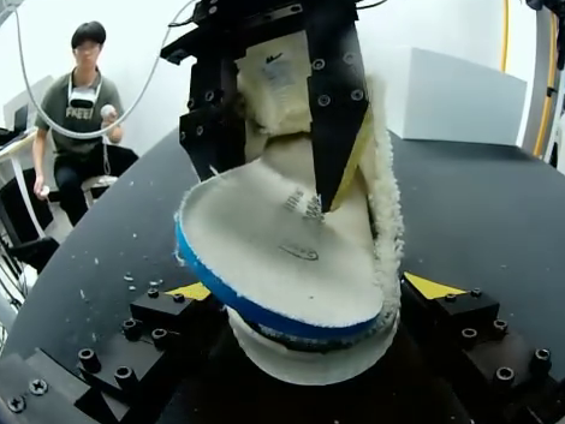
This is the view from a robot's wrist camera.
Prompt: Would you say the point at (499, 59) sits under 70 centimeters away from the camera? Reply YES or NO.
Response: NO

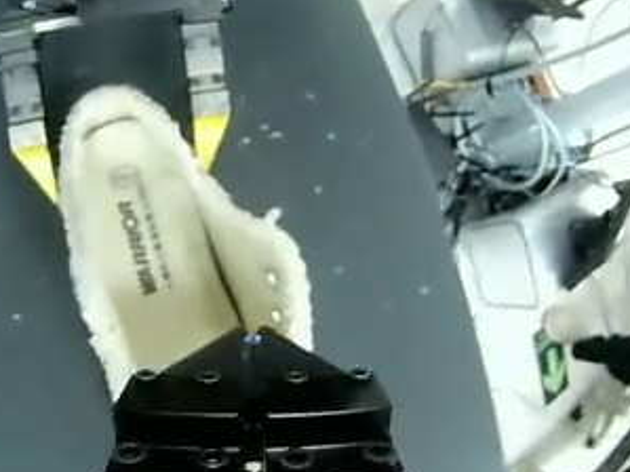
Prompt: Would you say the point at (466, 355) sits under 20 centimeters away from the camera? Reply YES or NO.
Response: NO

